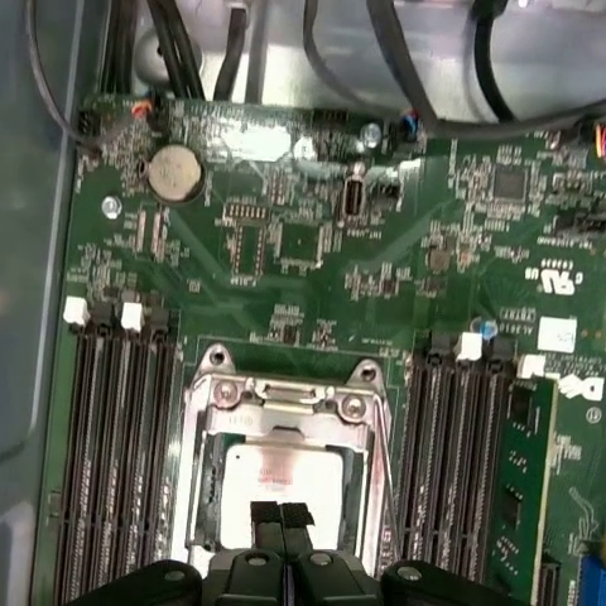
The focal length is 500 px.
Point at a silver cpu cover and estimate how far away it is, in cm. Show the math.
Location: (265, 438)
Edge pixels: (180, 455), (384, 473)
Size in pixels = √((384 - 180)² + (473 - 455)²) = 205 px
Actual size ≈ 7.5 cm
Distance = focal length × actual size / size in pixels = 500 × 7.5 / 205 = 18.3 cm
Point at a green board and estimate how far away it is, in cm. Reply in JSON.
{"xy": [306, 291], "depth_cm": 18.6}
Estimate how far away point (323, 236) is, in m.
0.185
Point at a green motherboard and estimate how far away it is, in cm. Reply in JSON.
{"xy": [237, 234], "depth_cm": 18.7}
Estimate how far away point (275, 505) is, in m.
0.143
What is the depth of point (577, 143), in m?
0.180
